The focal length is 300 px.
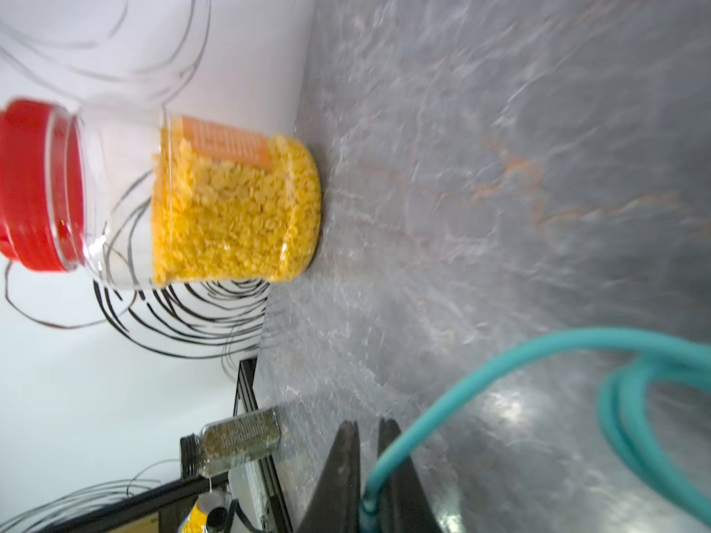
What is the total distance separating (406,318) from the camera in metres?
0.184

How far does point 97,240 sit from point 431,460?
25.8cm

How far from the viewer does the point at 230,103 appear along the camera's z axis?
0.349 meters

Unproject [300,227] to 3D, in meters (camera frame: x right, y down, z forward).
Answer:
(-0.046, -0.031, 0.258)

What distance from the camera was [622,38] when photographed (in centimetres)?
9.4

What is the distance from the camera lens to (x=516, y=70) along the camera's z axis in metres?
0.124

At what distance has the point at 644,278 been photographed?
9.1 centimetres

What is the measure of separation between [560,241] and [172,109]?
1.254ft

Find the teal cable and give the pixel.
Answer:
(481, 369)

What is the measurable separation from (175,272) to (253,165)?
9.9cm

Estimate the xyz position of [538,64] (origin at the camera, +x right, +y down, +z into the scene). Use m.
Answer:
(0.074, -0.076, 0.117)

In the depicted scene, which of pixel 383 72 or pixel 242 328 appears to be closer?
pixel 383 72

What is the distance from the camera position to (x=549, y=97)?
0.114m

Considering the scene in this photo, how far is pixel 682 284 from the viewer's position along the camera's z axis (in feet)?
0.274

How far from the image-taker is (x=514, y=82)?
0.410ft

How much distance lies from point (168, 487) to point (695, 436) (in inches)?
30.73

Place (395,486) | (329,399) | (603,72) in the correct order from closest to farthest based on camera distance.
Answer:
(395,486) → (603,72) → (329,399)

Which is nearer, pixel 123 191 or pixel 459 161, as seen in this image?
pixel 459 161
